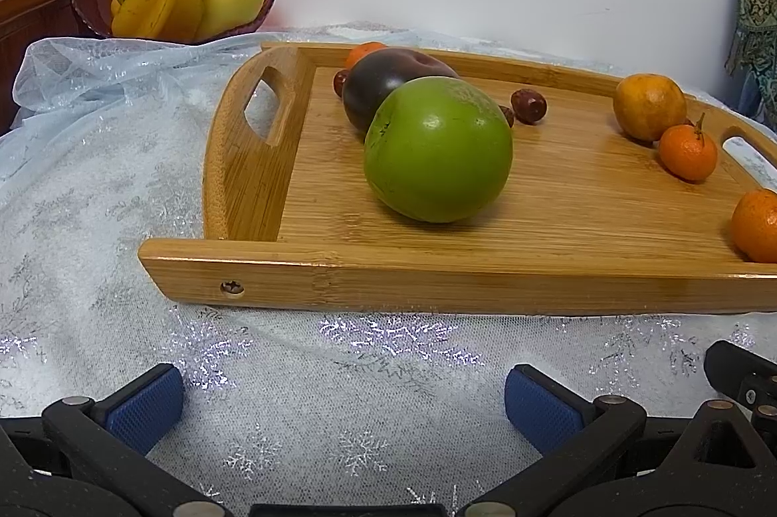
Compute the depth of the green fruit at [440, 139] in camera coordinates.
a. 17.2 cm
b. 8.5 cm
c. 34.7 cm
a
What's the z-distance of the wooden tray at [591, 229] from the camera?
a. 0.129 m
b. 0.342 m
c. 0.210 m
c
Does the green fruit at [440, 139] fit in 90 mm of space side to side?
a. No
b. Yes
b
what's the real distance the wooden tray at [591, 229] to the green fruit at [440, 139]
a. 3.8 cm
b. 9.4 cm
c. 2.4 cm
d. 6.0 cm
b
